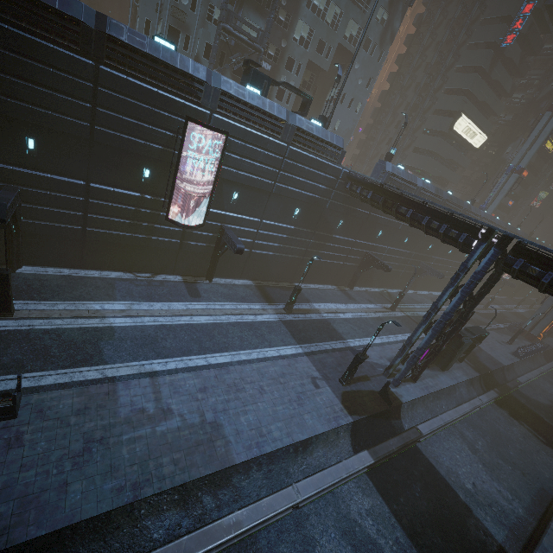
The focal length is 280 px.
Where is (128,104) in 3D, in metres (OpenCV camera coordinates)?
(-8.03, -9.34, 14.98)

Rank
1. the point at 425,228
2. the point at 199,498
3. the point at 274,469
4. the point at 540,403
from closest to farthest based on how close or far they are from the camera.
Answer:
1. the point at 199,498
2. the point at 274,469
3. the point at 425,228
4. the point at 540,403

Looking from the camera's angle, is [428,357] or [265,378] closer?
[265,378]

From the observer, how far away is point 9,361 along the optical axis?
11688 mm

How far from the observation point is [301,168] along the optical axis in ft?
72.3

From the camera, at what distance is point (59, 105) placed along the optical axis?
1379 cm

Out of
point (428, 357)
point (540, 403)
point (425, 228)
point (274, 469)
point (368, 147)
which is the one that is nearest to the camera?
point (274, 469)

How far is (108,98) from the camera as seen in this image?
14500 millimetres

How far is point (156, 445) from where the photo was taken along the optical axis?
1096 cm

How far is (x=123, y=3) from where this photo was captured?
4241cm

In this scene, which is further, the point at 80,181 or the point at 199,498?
the point at 80,181

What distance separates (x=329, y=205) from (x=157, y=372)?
19560 mm

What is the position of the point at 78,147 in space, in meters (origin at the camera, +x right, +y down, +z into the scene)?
(-10.86, -7.08, 15.15)

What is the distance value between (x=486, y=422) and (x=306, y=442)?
17809 millimetres

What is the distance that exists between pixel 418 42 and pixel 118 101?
185 feet

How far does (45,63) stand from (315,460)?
75.3ft

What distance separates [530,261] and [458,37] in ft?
148

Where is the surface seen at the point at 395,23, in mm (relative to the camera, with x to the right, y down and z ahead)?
(14435, -30707, 33594)

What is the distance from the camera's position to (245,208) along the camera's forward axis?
71.9ft

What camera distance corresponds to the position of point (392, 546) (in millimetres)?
11898

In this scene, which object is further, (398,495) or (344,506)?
(398,495)

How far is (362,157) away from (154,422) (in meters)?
58.7

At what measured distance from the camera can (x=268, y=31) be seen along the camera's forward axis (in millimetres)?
25703
